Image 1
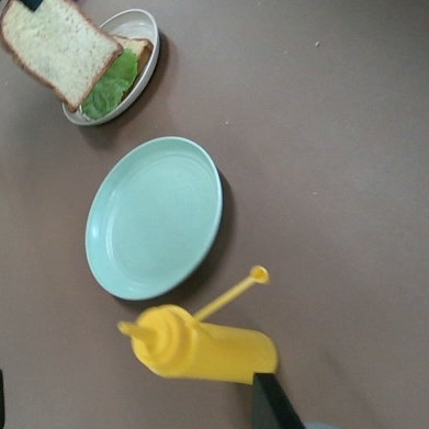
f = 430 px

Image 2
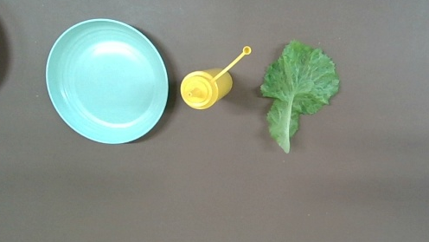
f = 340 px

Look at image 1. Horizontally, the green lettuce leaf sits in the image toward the left.
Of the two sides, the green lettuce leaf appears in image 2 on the right.
